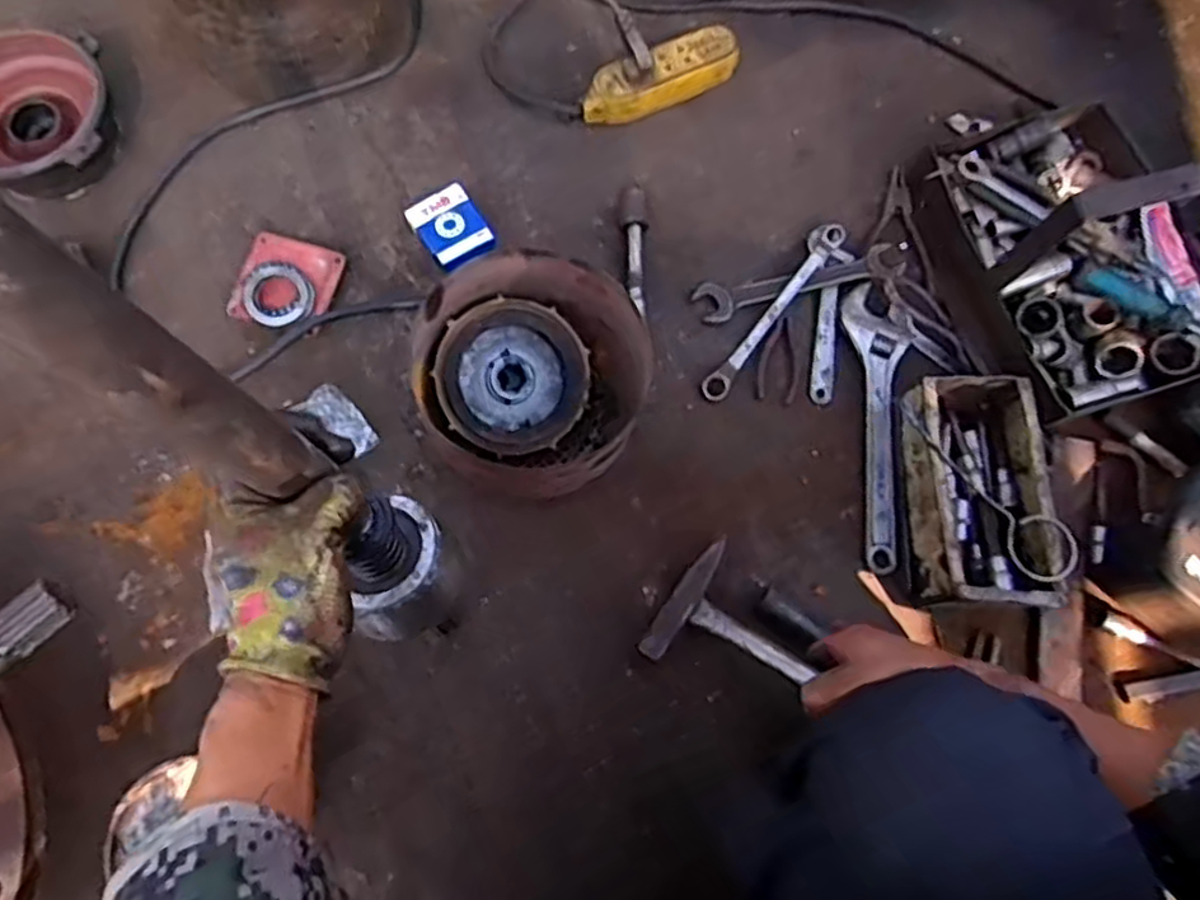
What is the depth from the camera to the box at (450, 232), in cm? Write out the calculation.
Edge pixels: (429, 194), (473, 260)
Physical span across the view ≈ 8.3 cm
Apparent span = √((473 − 429)² + (260 − 194)²) = 79 px
Focal length ≈ 810 px
Distance from the camera = focal length × physical span / apparent span = 810 × 8.3 / 79 = 85.1 cm
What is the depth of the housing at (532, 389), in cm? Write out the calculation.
Edge pixels: (532, 250), (532, 498)
Physical span across the view ≈ 23.4 cm
Apparent span = 498 − 250 = 248 px
Distance from the camera = focal length × physical span / apparent span = 810 × 23.4 / 248 = 76.4 cm
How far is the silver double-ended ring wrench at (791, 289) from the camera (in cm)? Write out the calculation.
Edge pixels: (838, 223), (703, 399)
Physical span across the view ≈ 22.8 cm
Apparent span = √((838 − 703)² + (399 − 223)²) = 222 px
Distance from the camera = focal length × physical span / apparent span = 810 × 22.8 / 222 = 83.2 cm
